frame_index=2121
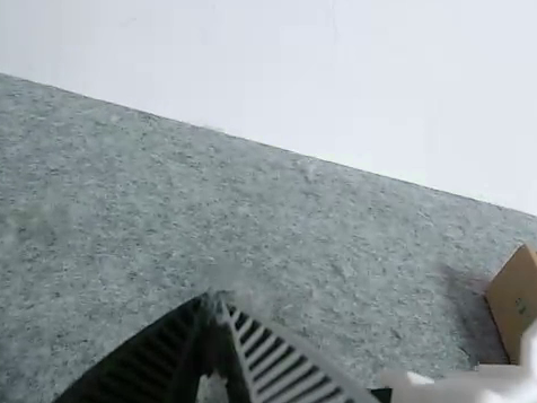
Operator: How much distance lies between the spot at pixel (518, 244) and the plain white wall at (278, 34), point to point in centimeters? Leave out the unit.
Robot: 28.5
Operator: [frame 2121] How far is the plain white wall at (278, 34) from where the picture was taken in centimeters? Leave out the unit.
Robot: 42.1
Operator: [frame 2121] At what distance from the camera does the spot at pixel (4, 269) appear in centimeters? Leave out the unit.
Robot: 25.8
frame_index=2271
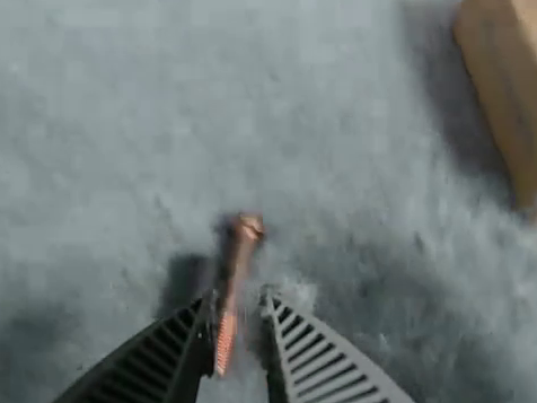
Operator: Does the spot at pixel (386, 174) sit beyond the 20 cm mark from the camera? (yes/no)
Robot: Yes.
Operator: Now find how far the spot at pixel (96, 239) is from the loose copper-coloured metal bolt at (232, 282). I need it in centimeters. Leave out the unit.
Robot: 6.8
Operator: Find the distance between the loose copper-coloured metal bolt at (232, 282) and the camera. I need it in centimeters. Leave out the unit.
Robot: 22.4
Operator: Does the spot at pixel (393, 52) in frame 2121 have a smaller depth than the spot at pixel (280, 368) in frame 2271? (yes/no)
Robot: No.
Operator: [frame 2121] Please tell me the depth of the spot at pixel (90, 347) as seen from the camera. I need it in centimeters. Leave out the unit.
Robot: 23.7
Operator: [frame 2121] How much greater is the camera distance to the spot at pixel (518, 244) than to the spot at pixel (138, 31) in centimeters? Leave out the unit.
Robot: 6.4
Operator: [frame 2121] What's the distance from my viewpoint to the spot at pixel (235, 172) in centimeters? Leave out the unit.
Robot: 41.6
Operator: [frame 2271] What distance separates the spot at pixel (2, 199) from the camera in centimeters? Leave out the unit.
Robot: 24.2
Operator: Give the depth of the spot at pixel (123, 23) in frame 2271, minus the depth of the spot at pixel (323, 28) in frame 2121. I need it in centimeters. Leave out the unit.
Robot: -10.7
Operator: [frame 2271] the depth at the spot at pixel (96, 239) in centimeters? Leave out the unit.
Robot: 23.6
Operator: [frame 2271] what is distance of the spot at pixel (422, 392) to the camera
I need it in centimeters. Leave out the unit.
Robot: 21.3
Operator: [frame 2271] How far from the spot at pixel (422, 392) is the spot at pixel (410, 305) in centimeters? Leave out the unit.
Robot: 3.8
